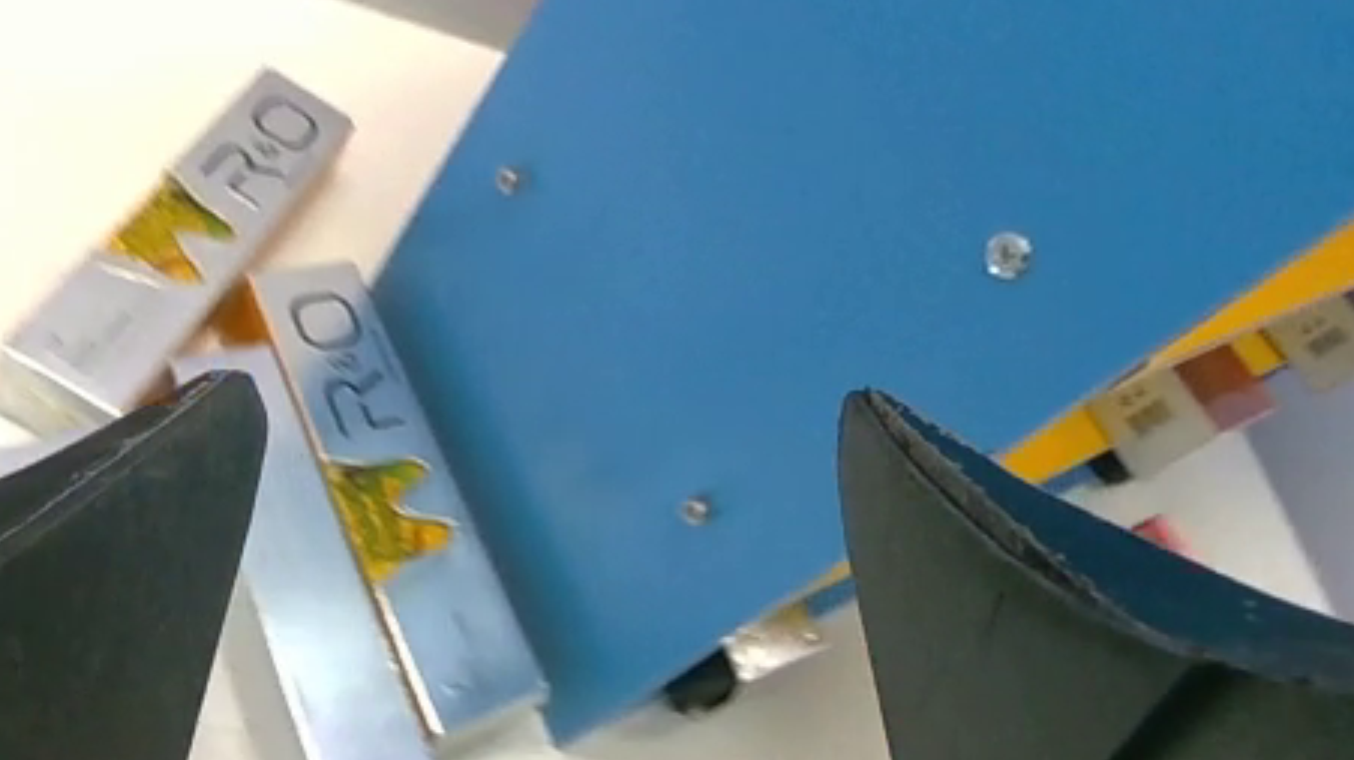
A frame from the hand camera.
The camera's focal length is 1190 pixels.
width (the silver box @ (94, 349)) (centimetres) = 4.6
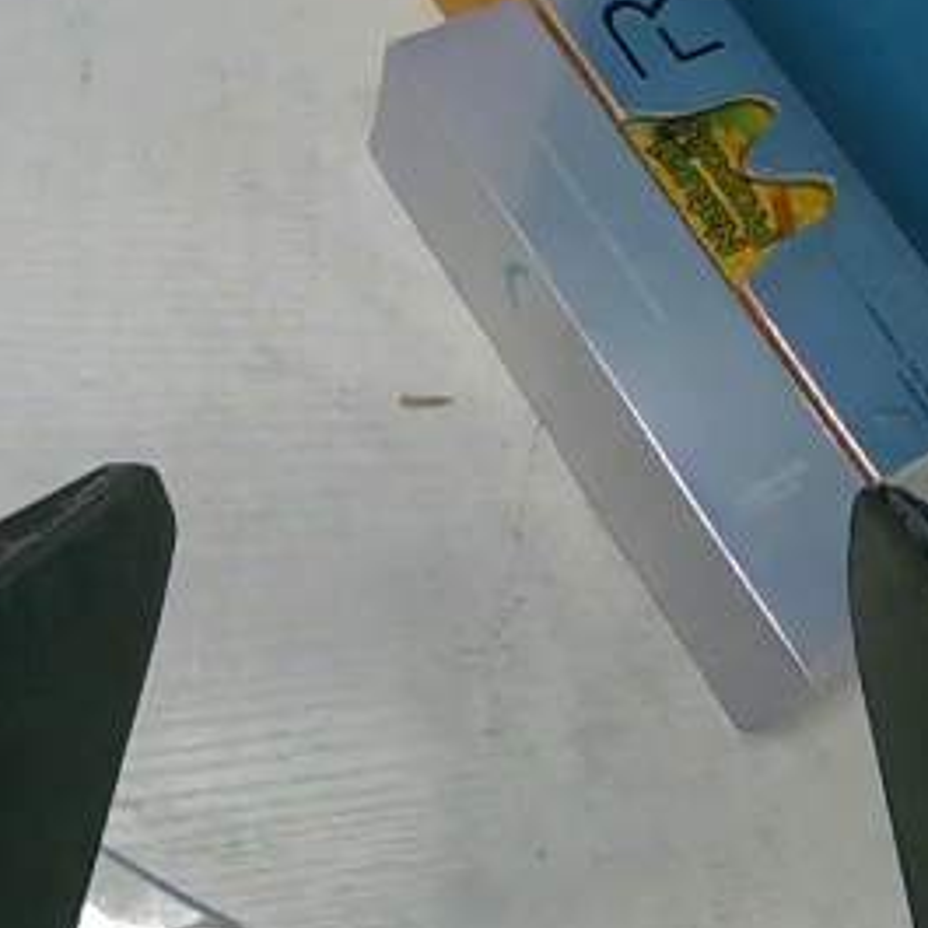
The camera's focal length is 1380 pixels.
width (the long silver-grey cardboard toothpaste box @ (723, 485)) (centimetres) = 5.2
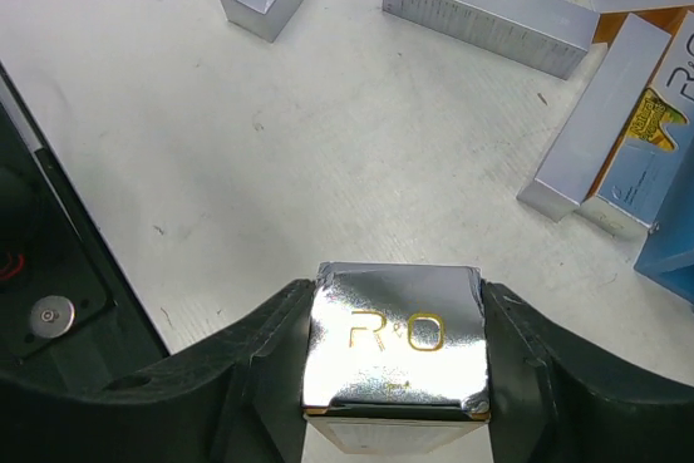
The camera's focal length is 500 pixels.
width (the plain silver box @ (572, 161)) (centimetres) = 3.7
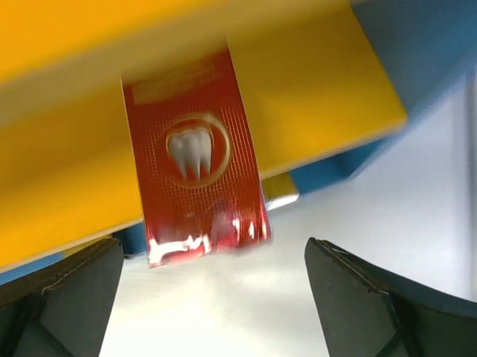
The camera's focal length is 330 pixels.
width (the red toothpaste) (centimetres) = 5.2
